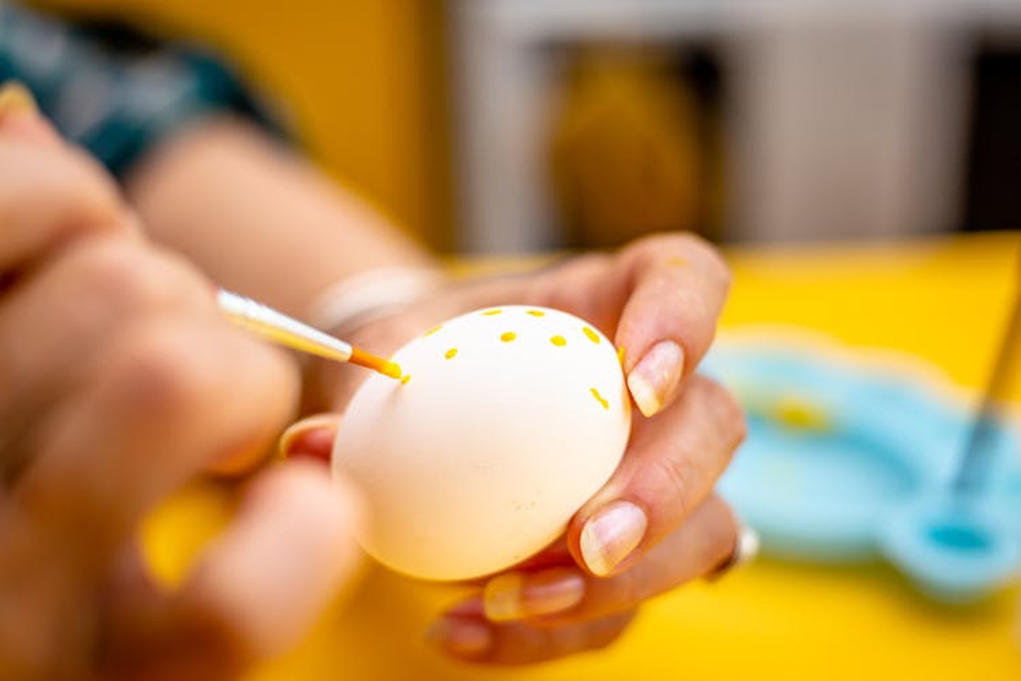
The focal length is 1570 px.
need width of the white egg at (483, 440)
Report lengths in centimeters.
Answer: Probably around 4.0 cm.
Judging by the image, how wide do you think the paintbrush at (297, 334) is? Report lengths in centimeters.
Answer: About 0.5 cm, judging by the image.
